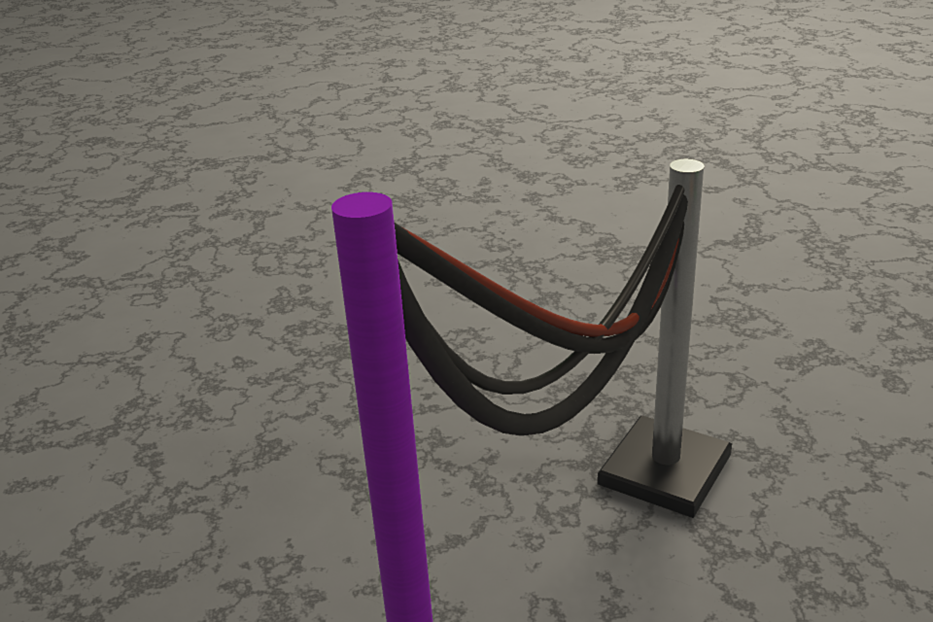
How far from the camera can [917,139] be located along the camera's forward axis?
4.128 ft

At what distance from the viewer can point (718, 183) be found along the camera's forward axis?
1172 mm

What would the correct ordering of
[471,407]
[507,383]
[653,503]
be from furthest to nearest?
[653,503] → [507,383] → [471,407]

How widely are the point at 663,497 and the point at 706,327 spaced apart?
254 millimetres

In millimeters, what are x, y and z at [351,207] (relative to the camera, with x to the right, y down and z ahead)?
(-38, -34, 323)

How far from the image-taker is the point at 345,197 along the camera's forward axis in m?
0.329

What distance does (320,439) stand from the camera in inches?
30.88

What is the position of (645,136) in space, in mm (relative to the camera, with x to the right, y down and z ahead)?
(242, -236, 1314)

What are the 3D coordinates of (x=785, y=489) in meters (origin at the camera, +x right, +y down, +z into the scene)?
(0.232, 0.130, 0.708)

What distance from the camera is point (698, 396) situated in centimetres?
80.9

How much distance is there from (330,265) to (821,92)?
0.818m

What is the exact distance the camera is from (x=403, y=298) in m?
0.351

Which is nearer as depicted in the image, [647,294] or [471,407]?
[471,407]

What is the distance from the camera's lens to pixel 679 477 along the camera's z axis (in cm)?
70.2

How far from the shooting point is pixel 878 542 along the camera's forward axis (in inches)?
25.91

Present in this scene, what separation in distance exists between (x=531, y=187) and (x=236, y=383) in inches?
19.11

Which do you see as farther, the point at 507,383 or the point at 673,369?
the point at 673,369

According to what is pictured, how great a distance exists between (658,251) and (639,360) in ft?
0.887

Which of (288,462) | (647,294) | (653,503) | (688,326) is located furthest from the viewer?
(288,462)

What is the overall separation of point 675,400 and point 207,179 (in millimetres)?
789

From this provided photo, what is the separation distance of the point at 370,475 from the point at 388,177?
89.5 cm

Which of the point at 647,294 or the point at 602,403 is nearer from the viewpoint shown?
the point at 647,294

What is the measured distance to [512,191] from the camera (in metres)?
1.180
